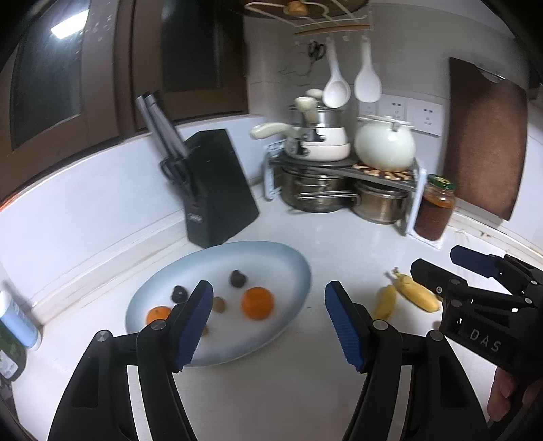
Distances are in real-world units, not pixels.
- Now find how far the point at (352,282) is from the point at (312,224).
- 19.8 centimetres
- Kindly provide the distance between the point at (276,159) and the point at (169,230).
- 32.5 centimetres
- Distance of the point at (191,180) from the lens?
- 33.7 centimetres
- For this photo, is the point at (169,230) or the point at (303,218) closer to the camera?
- the point at (169,230)
- Depth to the point at (276,159), please.
- 53.1 centimetres
- what is distance of the point at (246,357) to the camera
- 22.7 centimetres
